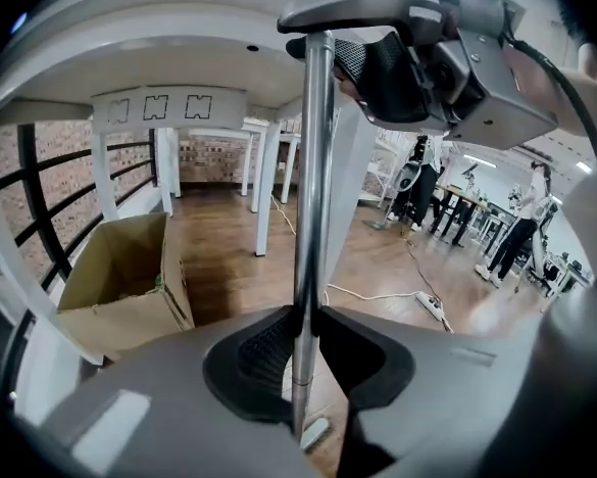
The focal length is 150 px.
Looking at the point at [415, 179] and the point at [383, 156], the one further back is the point at [383, 156].
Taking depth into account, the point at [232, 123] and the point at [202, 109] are 0.094 meters apart.
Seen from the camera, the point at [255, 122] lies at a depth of 0.888 meters.
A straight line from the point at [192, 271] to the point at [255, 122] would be 1.005 meters long.
